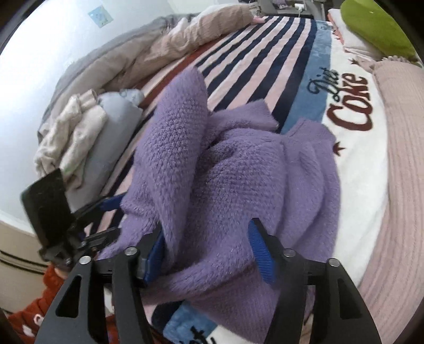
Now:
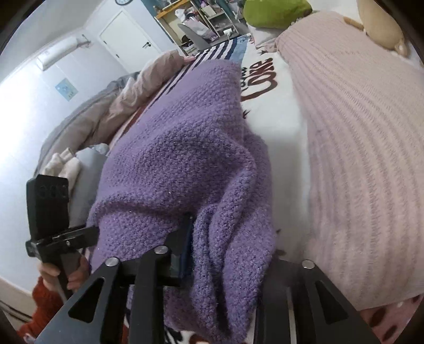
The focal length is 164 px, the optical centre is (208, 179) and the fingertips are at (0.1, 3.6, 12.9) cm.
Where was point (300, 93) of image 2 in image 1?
[395, 167]
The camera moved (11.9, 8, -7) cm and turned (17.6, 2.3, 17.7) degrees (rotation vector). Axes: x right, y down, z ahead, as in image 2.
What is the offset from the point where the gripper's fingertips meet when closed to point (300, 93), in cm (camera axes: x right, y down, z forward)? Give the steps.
Match in image 1: (395, 167)
Lens distortion: too large to triangulate
Estimated depth ≈ 21.6 cm
Right of the camera ≈ 15.5 cm
Down from the camera ≈ -14.4 cm
Offset = (right, down, depth) - fingertips = (15.5, -14.4, 21.6) - (0.1, 3.6, 12.9) = (15.4, -18.0, 8.7) cm
Would the fingertips close on that exact spot? no
